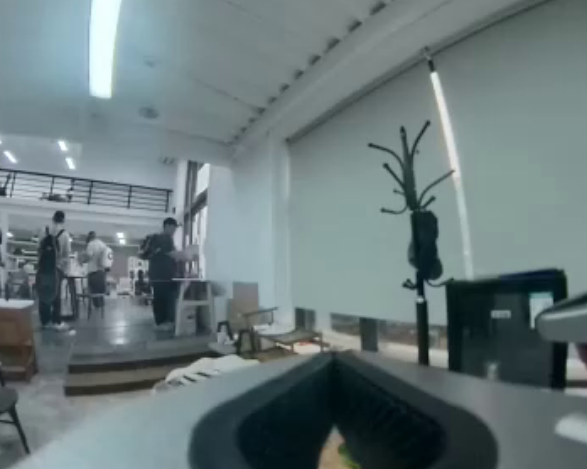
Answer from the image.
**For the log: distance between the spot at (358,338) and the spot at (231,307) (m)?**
1.62

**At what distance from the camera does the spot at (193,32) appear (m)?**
1.54

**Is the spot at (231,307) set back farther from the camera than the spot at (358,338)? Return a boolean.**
True

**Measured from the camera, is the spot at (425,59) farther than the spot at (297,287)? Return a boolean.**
False

